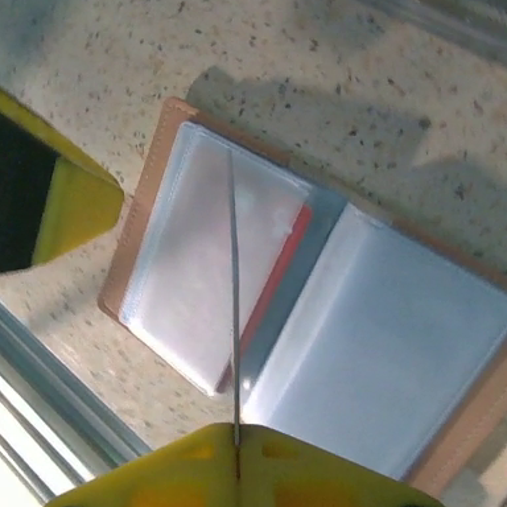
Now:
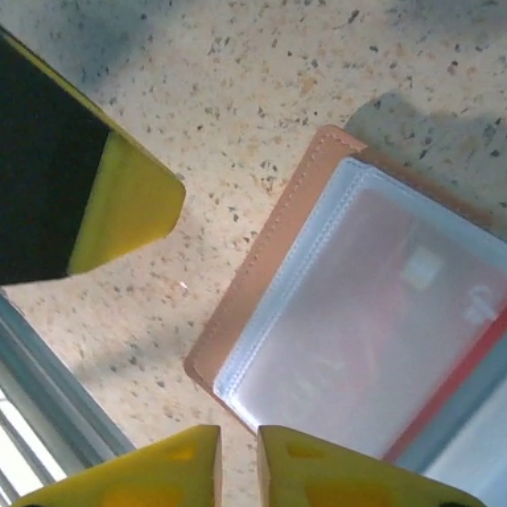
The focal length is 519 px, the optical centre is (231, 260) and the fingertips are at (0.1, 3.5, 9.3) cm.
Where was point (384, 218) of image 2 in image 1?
[213, 166]
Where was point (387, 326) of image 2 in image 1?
[225, 250]
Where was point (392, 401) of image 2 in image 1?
[235, 307]
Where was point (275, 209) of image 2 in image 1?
[144, 168]
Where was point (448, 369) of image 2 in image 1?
[267, 276]
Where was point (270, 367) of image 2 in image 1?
[154, 295]
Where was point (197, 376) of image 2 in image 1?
[108, 311]
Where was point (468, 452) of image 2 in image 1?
[290, 340]
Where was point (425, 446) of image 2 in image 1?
[263, 340]
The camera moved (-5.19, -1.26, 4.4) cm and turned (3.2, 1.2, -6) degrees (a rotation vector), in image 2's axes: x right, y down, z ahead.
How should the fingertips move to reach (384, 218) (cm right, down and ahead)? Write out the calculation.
In image 1: (213, 166)
Lens distortion: small
Without the rotation = (213, 166) rotated by (-3.2, -1.2, 6) degrees = (211, 194)
Disparity in x = 211 - 384 = -173 px
Pixels from centre = 211 - 231 = -20 px
Depth = (focal length * move right - pixels from centre * move ahead) / disparity = (519 * (-5.19) - (-20) * 4.4) / (-173) = (-2693.61 - (-88)) / (-173) = -2605.61 / (-173) = 15.1 cm
Right of the camera = (x - centre x) * depth / focal length = (384 - 231) * 15.1 / 519 = 4.5 cm
Down from the camera = (y - centre y) * depth / focal length = (218 - 260) * 15.1 / 519 = -1.2 cm
Offset = (right, down, depth) - fingertips = (4.5, -1.2, 15.1) - (0.1, 3.5, 9.3) = (4.4, -4.7, 5.8) cm
Between the fingers? no
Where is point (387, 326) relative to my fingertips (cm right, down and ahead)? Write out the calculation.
In image 1: (225, 250)
Lens distortion: small
Without the rotation = (225, 250) rotated by (-3.2, -1.2, 6) degrees = (214, 278)
Disparity in x = 214 - 387 = -173 px
Pixels from centre = 214 - 231 = -17 px
Depth = (focal length * move right - pixels from centre * move ahead) / disparity = (519 * (-5.19) - (-17) * 4.4) / (-173) = (-2693.61 - (-74.8)) / (-173) = -2618.81 / (-173) = 15.1 cm
Right of the camera = (x - centre x) * depth / focal length = (387 - 231) * 15.1 / 519 = 4.5 cm
Down from the camera = (y - centre y) * depth / focal length = (326 - 260) * 15.1 / 519 = 1.9 cm
Offset = (right, down, depth) - fingertips = (4.5, 1.9, 15.1) - (0.1, 3.5, 9.3) = (4.4, -1.6, 5.8) cm
Between the fingers? no
